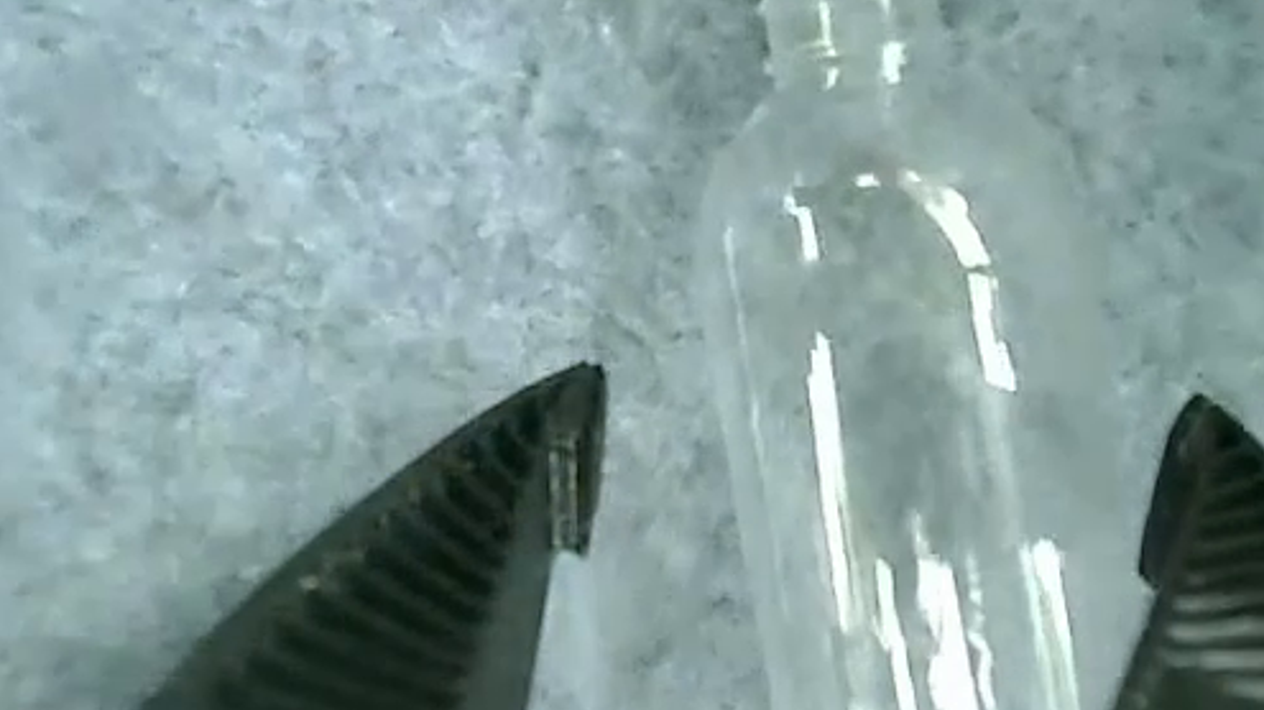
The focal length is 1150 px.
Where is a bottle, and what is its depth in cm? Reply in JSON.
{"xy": [902, 302], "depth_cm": 14.8}
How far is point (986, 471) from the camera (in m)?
0.155
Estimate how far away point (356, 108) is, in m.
0.128
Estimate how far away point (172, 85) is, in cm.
12.3
